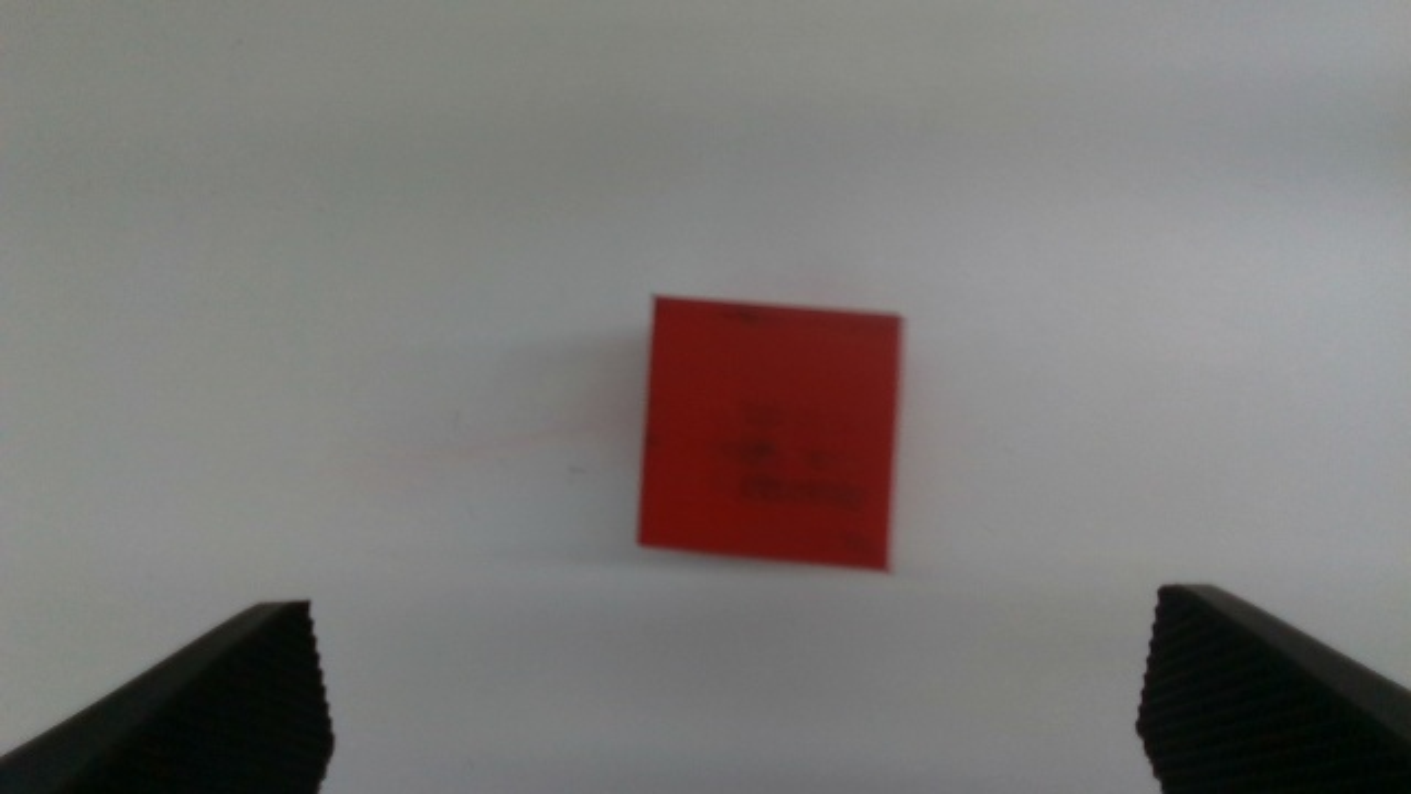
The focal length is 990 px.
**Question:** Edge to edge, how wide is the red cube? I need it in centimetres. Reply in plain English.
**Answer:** 4.9 centimetres, roughly.

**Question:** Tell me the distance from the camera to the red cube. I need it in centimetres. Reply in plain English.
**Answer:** It's 19.6 centimetres away.

